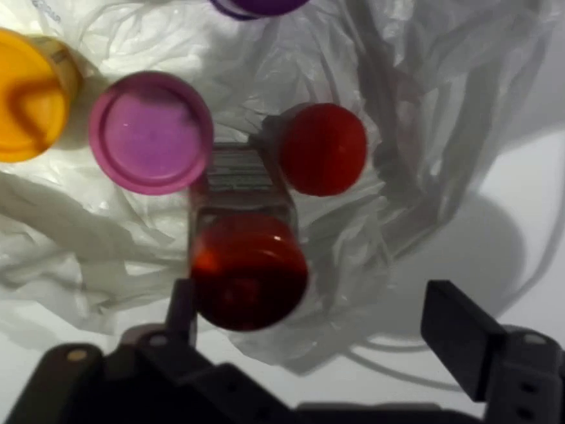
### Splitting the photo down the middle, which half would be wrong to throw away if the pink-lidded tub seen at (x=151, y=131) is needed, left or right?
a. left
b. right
a

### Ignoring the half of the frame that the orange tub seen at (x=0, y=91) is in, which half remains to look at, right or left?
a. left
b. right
b

